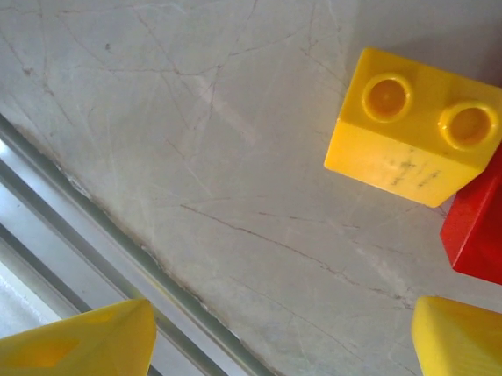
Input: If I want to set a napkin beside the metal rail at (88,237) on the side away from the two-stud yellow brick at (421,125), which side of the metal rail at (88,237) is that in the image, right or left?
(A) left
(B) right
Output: (A) left
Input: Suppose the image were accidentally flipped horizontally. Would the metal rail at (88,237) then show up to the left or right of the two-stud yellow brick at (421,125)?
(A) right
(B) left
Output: (A) right
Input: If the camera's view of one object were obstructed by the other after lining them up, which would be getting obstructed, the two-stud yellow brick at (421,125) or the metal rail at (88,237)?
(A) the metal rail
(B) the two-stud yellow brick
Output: (A) the metal rail
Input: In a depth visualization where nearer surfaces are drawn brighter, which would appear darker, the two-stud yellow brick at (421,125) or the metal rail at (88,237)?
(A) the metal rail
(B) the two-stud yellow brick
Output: (A) the metal rail
